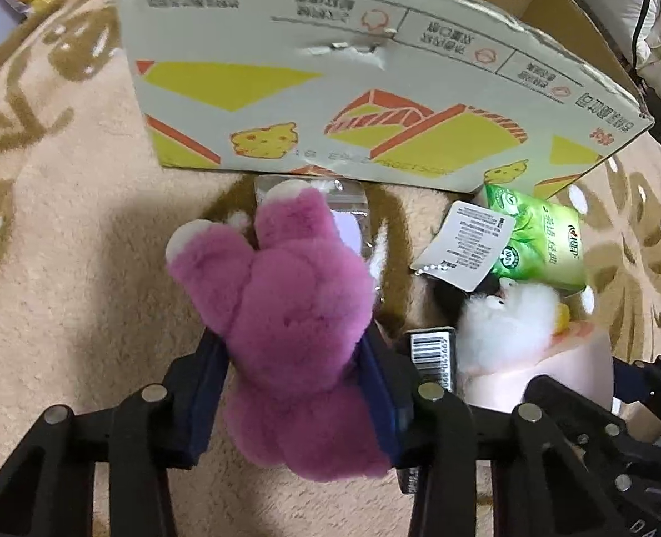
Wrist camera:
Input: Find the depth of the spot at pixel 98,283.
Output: 13.0 centimetres
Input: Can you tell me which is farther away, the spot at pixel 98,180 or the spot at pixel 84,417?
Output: the spot at pixel 98,180
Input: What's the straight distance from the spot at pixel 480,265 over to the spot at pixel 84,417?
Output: 16.6 centimetres
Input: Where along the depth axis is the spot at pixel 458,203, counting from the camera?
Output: 18.3 centimetres
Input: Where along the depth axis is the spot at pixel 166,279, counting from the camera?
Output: 13.9 centimetres
